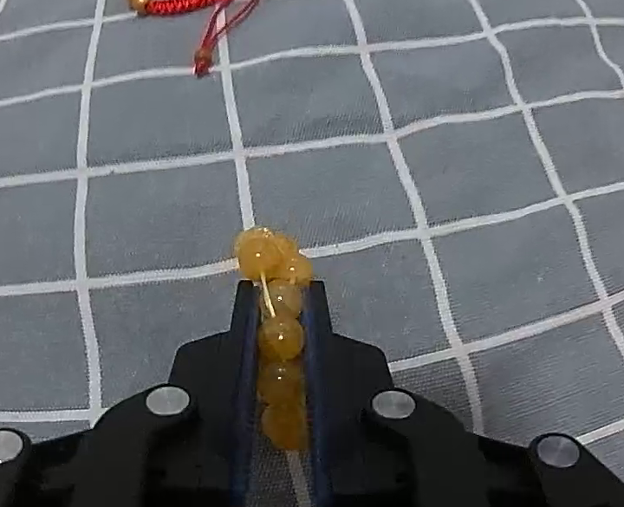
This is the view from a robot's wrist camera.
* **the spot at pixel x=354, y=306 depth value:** 0.143 m
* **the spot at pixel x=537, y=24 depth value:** 0.185 m
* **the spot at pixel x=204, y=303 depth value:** 0.141 m
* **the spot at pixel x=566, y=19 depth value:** 0.188 m
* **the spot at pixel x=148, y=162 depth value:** 0.157 m
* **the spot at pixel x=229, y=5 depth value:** 0.187 m
